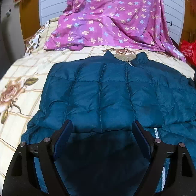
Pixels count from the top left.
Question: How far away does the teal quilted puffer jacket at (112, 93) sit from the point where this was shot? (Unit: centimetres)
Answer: around 18cm

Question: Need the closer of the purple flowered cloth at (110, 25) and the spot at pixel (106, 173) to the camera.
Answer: the spot at pixel (106, 173)

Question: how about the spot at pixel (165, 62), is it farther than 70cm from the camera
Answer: nope

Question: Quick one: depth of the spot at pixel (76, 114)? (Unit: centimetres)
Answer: around 16cm

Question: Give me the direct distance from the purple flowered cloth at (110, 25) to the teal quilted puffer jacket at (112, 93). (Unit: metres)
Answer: around 0.73m

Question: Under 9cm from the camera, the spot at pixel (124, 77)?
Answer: nope

